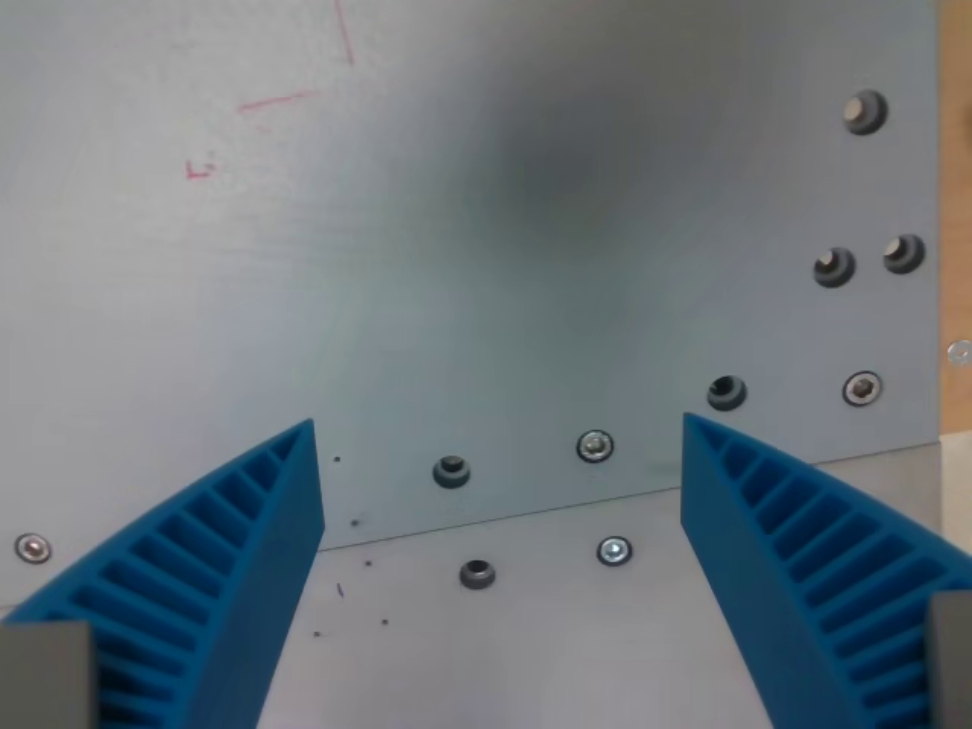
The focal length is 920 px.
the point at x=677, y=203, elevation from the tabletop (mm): 0
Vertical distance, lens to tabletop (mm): 394
